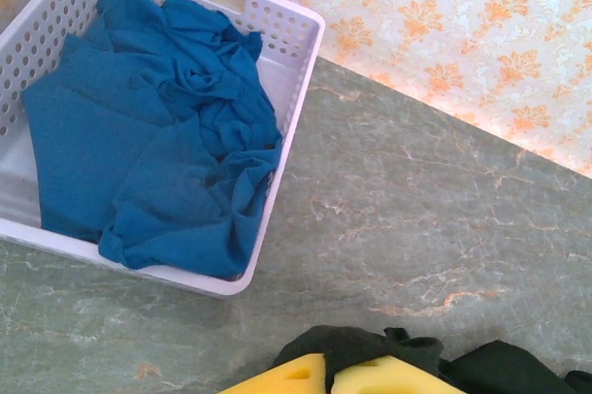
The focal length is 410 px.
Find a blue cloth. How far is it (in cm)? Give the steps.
Pixel: (157, 138)
Opposite edges: (22, 93), (275, 168)
Size in the image = √((275 - 22)² + (168 - 93)²) = 264 px
Real size ≈ 23.6 cm
Distance = focal length × real size / size in the image = 410 × 23.6 / 264 = 36.7 cm
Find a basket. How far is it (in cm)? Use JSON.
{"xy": [60, 9], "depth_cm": 38.6}
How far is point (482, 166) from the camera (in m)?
0.565
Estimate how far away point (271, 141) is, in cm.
41.3
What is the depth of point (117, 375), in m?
0.333
